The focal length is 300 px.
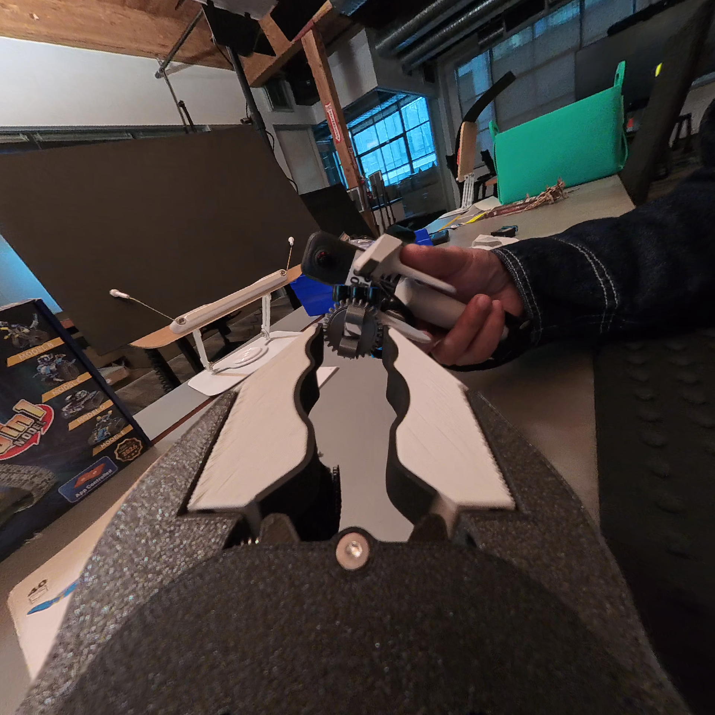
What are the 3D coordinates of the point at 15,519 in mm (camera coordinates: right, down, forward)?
(-361, 171, 316)

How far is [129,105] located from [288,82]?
8.824 ft

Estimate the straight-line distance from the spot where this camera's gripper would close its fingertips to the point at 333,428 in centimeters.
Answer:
19.7

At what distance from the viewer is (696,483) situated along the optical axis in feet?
0.497

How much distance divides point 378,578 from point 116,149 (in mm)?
662

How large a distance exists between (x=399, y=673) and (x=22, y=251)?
56.8cm

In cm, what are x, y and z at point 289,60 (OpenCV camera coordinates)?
(-99.9, -438.8, 443.2)

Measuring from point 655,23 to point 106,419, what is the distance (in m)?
7.007

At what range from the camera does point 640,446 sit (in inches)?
7.01

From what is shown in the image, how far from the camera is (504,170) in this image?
3.984 ft

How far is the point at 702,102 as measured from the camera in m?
3.948

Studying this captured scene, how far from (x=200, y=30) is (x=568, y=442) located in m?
5.673

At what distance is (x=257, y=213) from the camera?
55.9cm

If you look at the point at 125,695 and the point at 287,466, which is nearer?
the point at 125,695

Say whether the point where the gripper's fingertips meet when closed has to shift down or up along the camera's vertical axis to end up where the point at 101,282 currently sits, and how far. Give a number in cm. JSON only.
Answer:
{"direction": "up", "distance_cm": 8.8}

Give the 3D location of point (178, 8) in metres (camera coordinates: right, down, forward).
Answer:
(-2.009, -3.932, 3.375)

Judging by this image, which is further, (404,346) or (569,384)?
(569,384)

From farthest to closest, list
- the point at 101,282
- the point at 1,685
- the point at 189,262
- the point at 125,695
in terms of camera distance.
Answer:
the point at 189,262, the point at 101,282, the point at 1,685, the point at 125,695

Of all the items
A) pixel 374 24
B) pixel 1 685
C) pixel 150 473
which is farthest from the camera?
pixel 374 24

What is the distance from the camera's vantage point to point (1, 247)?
8.932ft

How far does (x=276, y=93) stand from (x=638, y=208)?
622.9 cm

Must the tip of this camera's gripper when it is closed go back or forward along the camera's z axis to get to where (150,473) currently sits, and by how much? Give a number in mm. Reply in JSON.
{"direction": "back", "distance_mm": 84}

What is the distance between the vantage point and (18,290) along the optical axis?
2.790 m

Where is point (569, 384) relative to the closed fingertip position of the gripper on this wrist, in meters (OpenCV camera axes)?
(0.187, 0.038, 0.113)

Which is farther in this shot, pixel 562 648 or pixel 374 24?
pixel 374 24

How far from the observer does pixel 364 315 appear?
0.138 m

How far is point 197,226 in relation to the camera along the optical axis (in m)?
0.497
